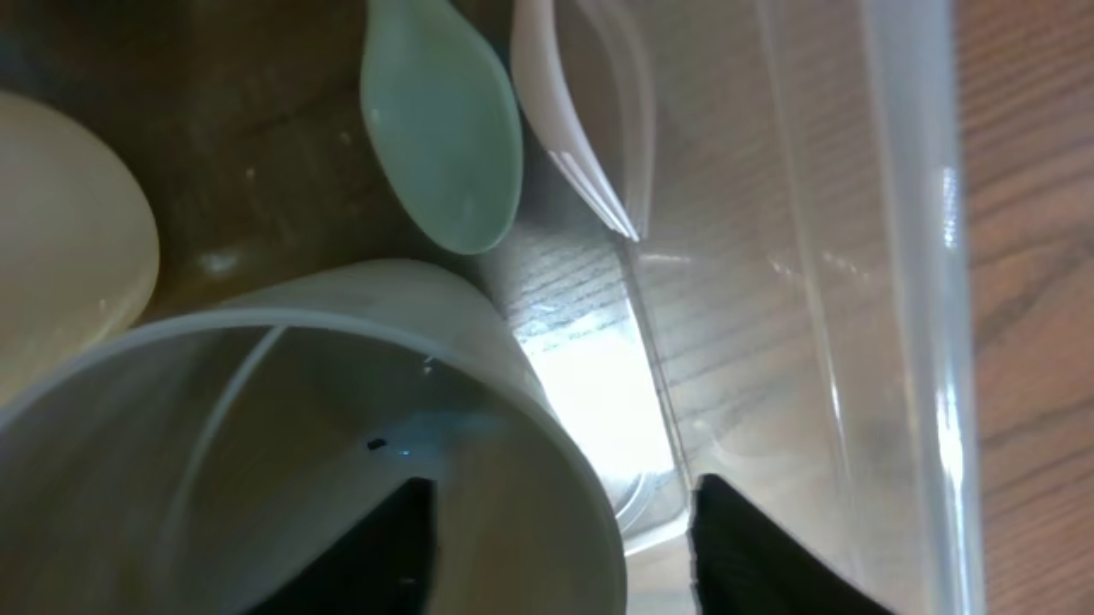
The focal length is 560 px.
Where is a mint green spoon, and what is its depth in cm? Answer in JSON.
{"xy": [438, 105], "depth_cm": 11.9}
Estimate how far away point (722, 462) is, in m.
0.171
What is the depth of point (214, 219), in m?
0.130
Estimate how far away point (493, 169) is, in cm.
12.6
